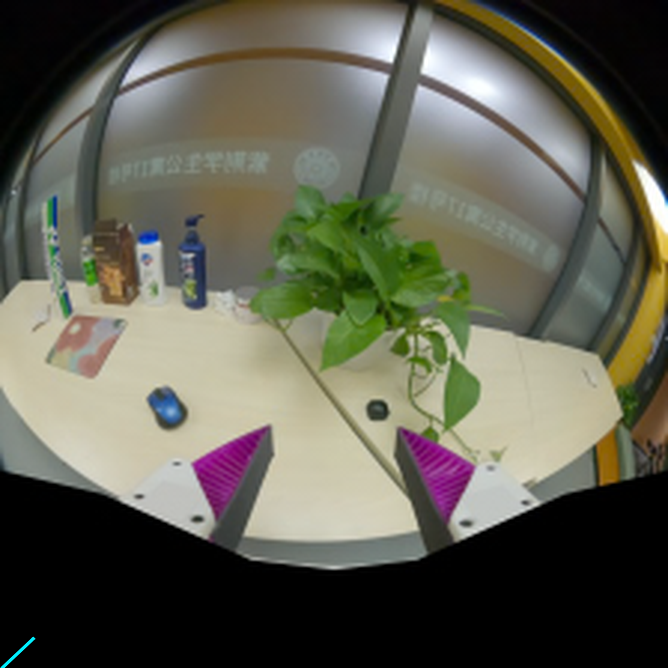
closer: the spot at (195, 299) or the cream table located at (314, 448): The cream table located at (314, 448)
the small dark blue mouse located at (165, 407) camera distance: 35 cm
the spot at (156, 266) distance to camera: 52 cm
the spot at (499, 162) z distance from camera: 56 cm
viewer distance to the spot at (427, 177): 61 cm
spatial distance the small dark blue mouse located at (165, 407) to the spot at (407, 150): 81 cm
